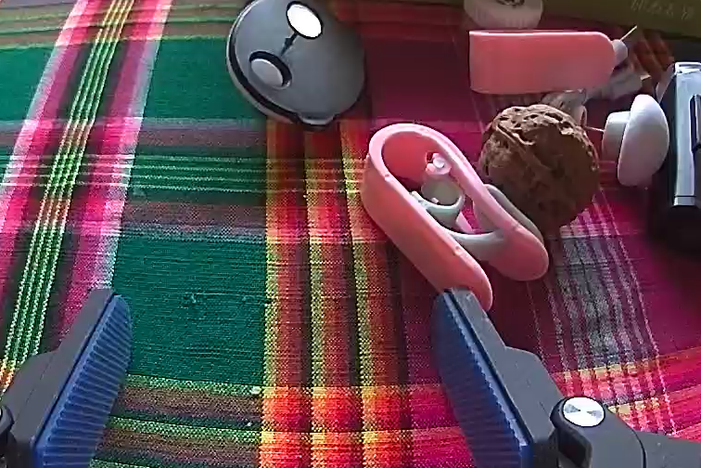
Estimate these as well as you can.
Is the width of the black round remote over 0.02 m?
yes
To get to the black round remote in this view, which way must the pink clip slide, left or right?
left
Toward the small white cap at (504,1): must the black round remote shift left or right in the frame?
right
